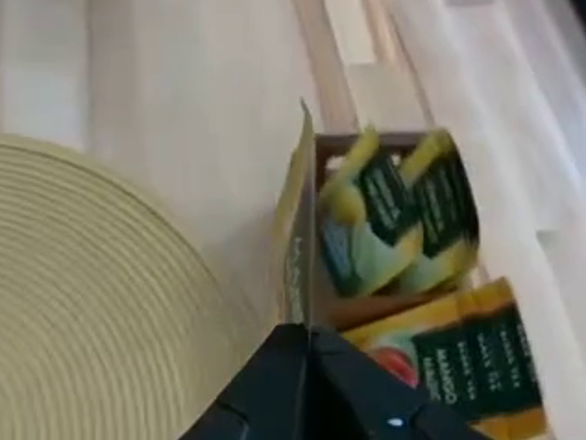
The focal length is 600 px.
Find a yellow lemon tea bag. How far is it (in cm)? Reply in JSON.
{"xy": [368, 222], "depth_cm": 28.5}
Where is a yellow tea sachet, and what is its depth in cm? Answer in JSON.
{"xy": [448, 344], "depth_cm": 25.8}
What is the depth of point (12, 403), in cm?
29.0
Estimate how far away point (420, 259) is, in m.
0.274
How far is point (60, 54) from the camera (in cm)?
39.0
